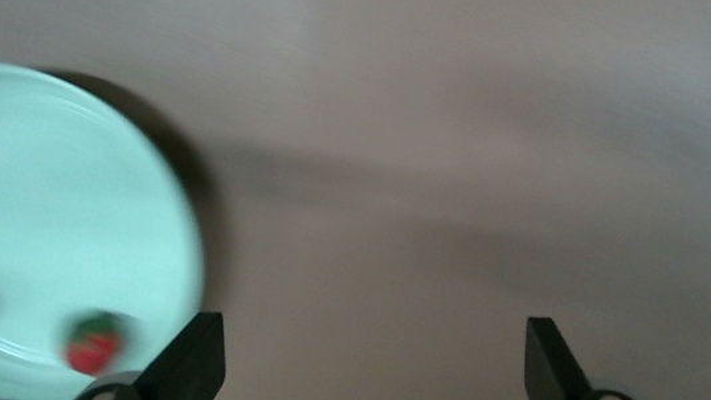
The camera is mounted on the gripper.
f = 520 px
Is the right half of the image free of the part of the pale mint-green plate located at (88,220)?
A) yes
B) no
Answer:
A) yes
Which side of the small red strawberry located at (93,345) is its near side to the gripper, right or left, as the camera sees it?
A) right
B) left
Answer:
A) right
